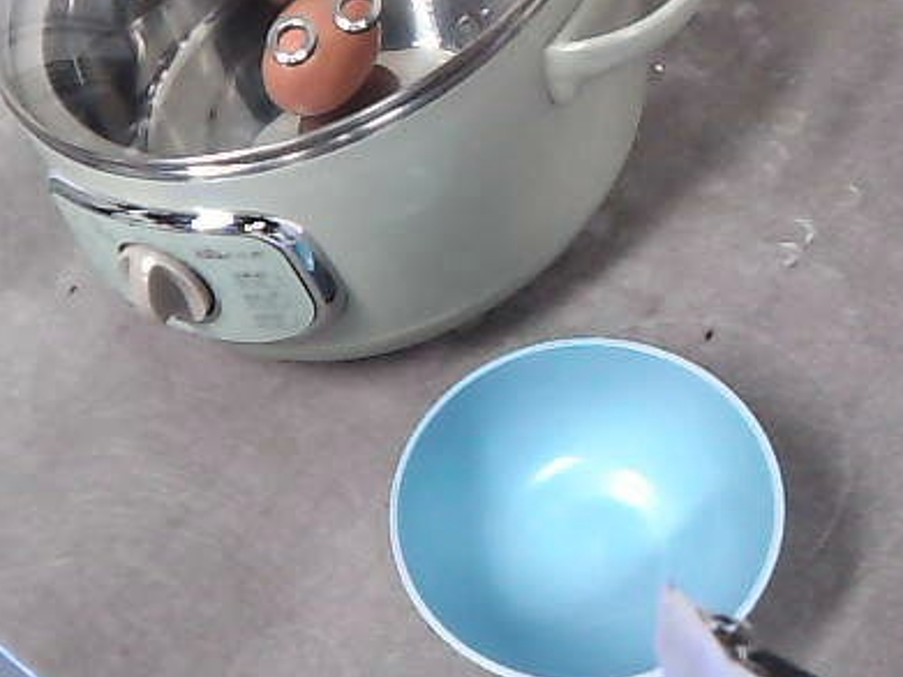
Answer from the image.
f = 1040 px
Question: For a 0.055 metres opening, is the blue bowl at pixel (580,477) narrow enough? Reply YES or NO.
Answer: NO.

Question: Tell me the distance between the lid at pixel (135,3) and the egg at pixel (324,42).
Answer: 0.094 metres.

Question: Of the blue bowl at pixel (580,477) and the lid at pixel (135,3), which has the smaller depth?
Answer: The blue bowl.

